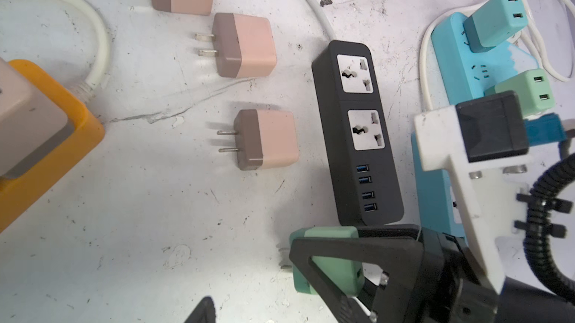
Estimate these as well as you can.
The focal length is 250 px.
Are both of these false from the camera's view: 'the teal plug at (496,22) is left of the gripper' and 'the gripper is right of the teal plug at (496,22)'?
yes
A caption banner slides in from one edge of the photo. From which edge, top or bottom, must it come to cover the teal plug at (496,22) before the green plug at (528,84)?
top
